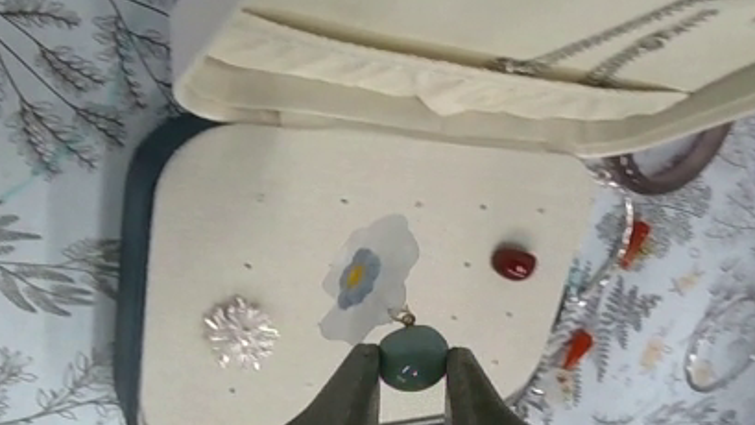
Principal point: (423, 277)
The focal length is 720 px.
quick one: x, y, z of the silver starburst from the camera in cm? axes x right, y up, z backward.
-5.3, -1.6, -20.8
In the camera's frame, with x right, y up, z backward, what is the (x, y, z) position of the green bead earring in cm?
-0.1, -1.4, -13.8
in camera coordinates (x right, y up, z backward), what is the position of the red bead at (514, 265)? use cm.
3.2, 0.4, -24.9
